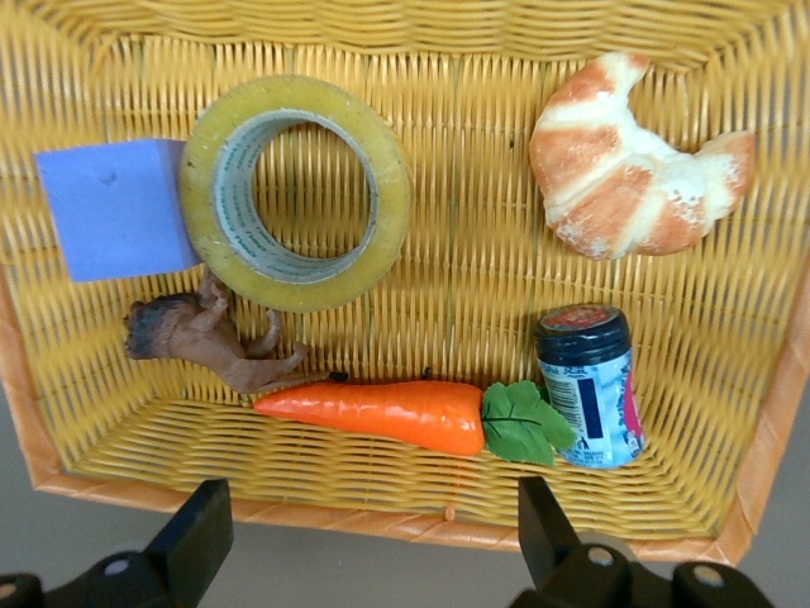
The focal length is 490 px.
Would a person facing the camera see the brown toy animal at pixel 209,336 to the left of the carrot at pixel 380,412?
No

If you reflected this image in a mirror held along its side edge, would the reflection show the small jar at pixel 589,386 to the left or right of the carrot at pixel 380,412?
Left

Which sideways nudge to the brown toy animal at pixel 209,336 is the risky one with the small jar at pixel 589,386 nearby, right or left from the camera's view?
Right

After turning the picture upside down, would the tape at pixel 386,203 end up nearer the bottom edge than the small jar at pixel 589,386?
Yes

